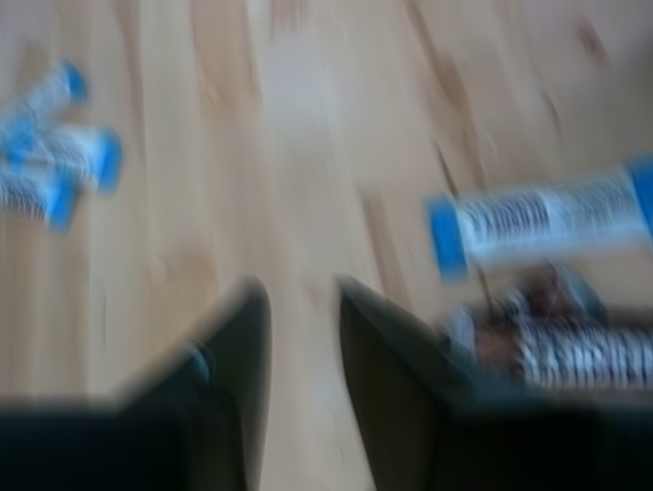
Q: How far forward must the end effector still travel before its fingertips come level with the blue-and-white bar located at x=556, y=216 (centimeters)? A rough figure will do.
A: about 9 cm
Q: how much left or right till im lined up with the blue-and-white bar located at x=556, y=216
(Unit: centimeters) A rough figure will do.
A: right 11 cm
